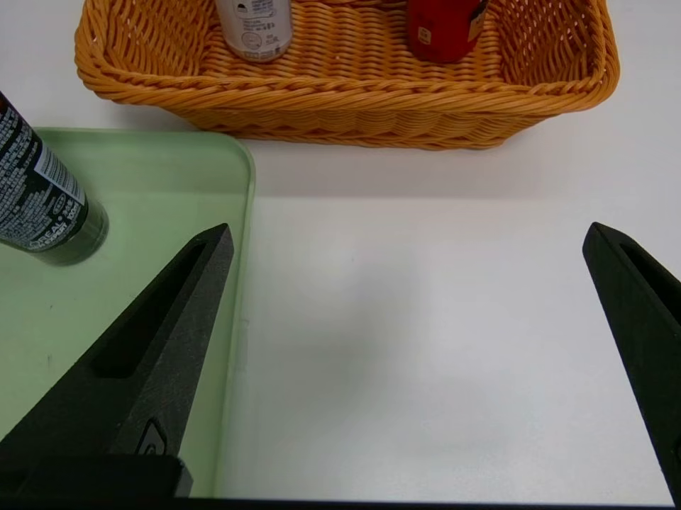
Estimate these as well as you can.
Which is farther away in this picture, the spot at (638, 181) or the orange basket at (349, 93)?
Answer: the spot at (638, 181)
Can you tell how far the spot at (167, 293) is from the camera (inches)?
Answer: 3.7 inches
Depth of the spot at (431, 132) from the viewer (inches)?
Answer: 11.7 inches
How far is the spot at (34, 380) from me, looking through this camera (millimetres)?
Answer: 269 millimetres
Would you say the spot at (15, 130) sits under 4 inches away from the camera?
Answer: no
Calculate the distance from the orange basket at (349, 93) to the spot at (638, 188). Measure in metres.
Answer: 0.225 metres
